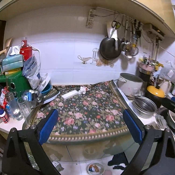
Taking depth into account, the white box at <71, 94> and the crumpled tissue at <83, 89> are 12 centimeters apart.
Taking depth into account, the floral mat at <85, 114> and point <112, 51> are 56 centimeters apart.
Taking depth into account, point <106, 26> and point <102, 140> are 87 centimeters apart.
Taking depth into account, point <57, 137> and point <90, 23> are 84 centimeters apart.
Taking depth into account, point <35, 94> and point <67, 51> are 45 centimeters apart.
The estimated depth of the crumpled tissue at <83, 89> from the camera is 75 centimeters.
